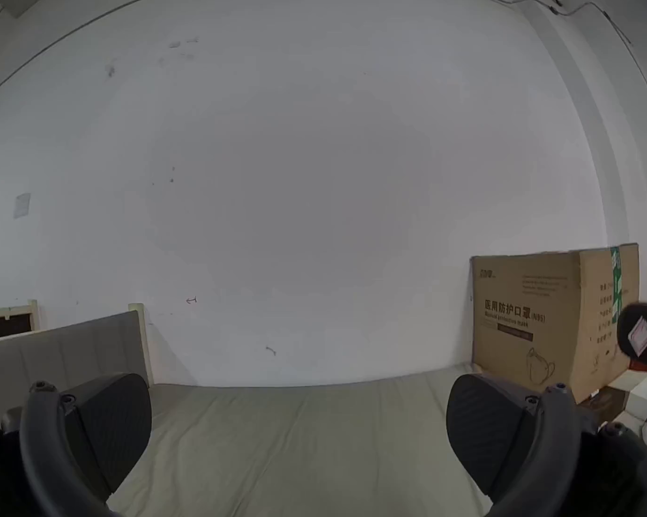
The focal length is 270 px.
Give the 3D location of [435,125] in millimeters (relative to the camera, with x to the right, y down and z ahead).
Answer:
(559, -643, 1135)

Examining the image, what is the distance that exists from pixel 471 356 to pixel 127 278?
5.474ft

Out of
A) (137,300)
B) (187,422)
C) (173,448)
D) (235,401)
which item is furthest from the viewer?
(137,300)

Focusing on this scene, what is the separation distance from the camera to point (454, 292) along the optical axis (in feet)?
3.671

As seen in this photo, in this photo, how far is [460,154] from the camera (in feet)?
3.734

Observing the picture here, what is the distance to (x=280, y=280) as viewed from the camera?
3.493 ft

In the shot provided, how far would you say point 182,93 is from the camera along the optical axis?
1.060 meters

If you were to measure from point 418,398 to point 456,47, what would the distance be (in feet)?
6.075

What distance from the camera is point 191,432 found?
0.643 meters

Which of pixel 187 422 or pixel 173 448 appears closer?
pixel 173 448

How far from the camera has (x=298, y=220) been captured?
1079mm

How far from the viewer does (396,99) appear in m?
1.128

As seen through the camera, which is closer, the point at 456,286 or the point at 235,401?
the point at 235,401

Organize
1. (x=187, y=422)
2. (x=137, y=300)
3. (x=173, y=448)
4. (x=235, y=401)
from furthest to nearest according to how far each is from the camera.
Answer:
(x=137, y=300)
(x=235, y=401)
(x=187, y=422)
(x=173, y=448)

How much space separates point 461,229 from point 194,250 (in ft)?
3.916

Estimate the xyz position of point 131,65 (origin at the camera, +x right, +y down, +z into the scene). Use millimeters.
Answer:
(-1134, -1184, 1040)

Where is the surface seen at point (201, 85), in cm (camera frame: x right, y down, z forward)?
(-60.2, -88.5, 106.8)

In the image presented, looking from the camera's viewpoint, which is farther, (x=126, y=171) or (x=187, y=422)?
(x=126, y=171)

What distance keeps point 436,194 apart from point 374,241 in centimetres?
37.5

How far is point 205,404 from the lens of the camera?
0.845 meters

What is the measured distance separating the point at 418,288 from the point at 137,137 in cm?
154.2

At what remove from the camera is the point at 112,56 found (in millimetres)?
1031

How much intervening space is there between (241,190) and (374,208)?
568 mm
